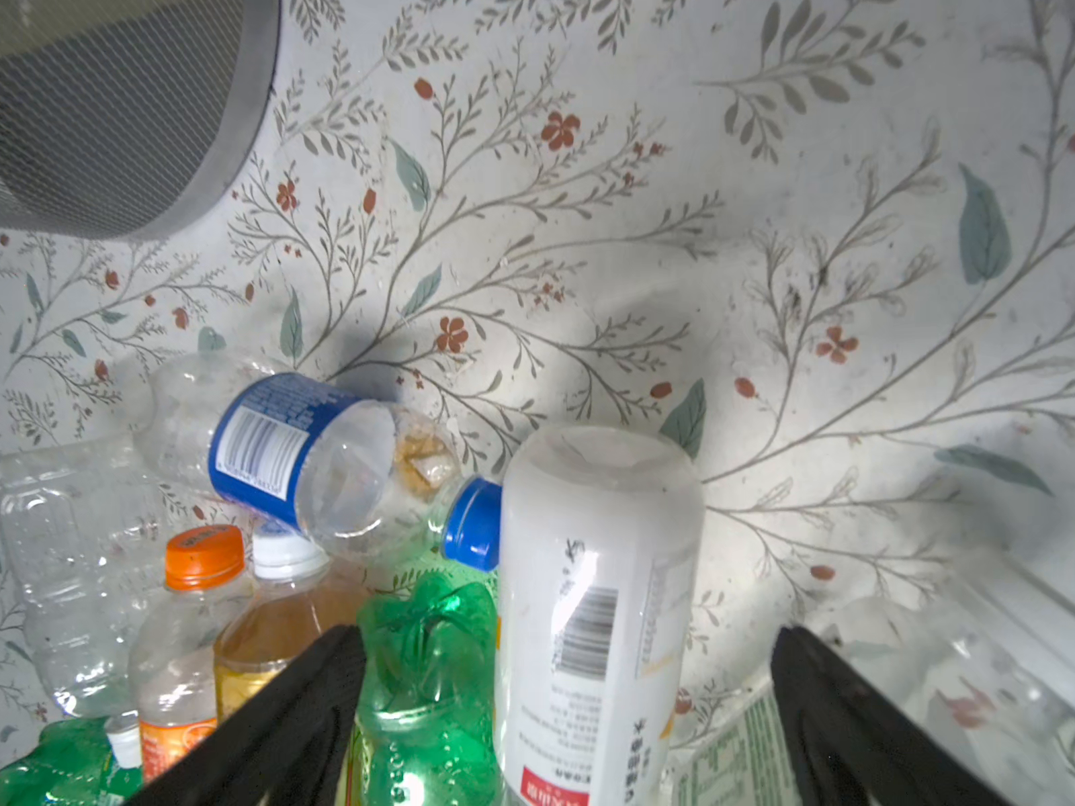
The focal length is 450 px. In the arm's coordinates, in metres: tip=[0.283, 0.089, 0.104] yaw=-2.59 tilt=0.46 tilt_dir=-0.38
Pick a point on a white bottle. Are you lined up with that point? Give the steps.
White bottle: pixel (596, 600)
Spot straight below the gripper: (606, 582)
Gap right in the image ≈ -0.003 m
Gap up in the image ≈ -0.005 m
Image right, in the arm's axes = (cos(yaw), sin(yaw)) = (cos(-2.59), sin(-2.59)) = (-0.852, -0.524)
Image up, in the arm's axes = (-sin(yaw), cos(yaw)) = (0.524, -0.852)
Move = gap right · image right + gap up · image up = -0.003 · (-0.852, -0.524) + (-0.005) · (0.524, -0.852) = (0.000, 0.006) m
Goal = tip + move = (0.283, 0.089) + (0.000, 0.006) = (0.283, 0.095) m
Length of the move = √(0.000² + 0.006²) = 0.006 m
Lined up (within 0.02 m)? 0.006 < 0.02, so yes
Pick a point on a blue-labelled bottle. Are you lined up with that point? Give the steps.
Blue-labelled bottle: pixel (296, 455)
Spot straight below the gripper: (606, 582)
Gap right in the image ≈ -0.120 m
Gap up in the image ≈ 0.023 m
Image right, in the arm's axes = (cos(yaw), sin(yaw)) = (cos(-2.59), sin(-2.59)) = (-0.852, -0.524)
Image up, in the arm's axes = (-sin(yaw), cos(yaw)) = (0.524, -0.852)
Move = gap right · image right + gap up · image up = -0.120 · (-0.852, -0.524) + 0.023 · (0.524, -0.852) = (0.114, 0.043) m
Goal = tip + move = (0.283, 0.089) + (0.114, 0.043) = (0.397, 0.132) m
Length of the move = √(0.114² + 0.043²) = 0.122 m
Lined up (within 0.02 m)? 0.122 ≥ 0.02, so no
